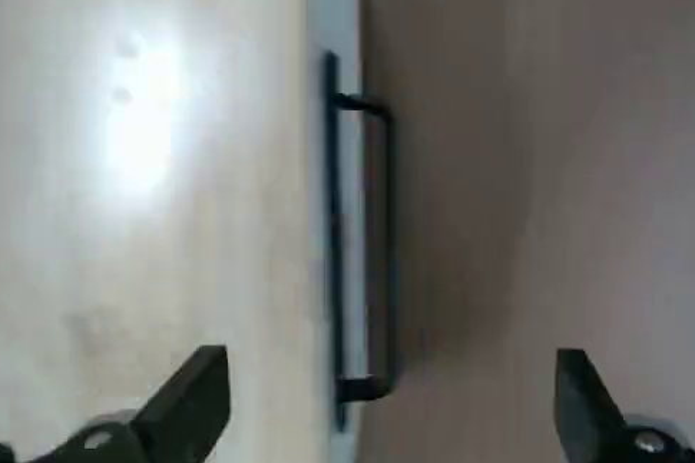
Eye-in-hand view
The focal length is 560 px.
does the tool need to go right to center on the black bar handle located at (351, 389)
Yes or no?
No
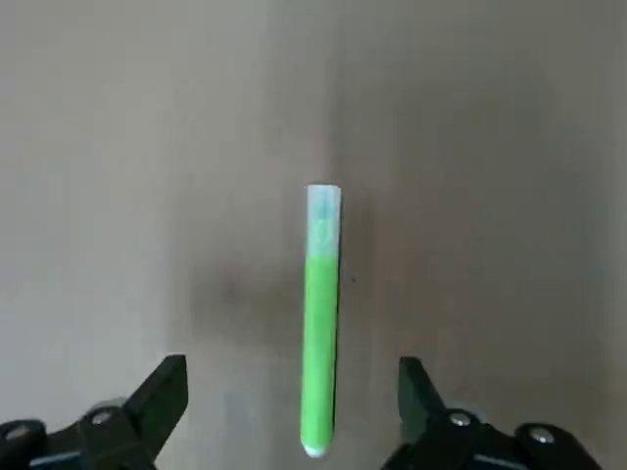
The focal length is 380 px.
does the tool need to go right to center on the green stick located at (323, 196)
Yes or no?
Yes
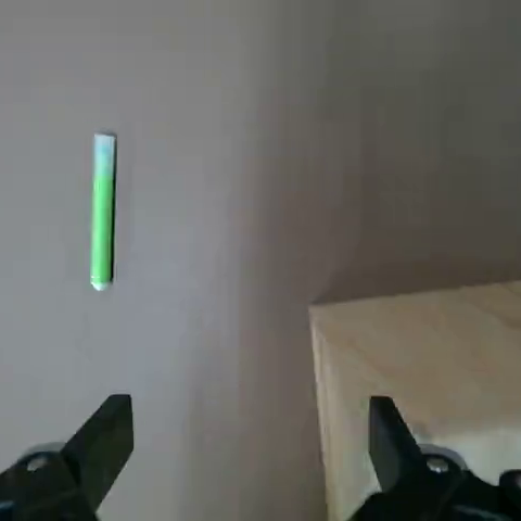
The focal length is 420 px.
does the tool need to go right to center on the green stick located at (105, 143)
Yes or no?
No
